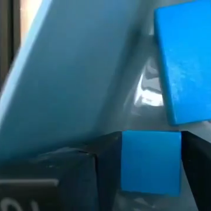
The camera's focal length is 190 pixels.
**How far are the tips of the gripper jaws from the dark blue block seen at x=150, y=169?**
about 18 mm

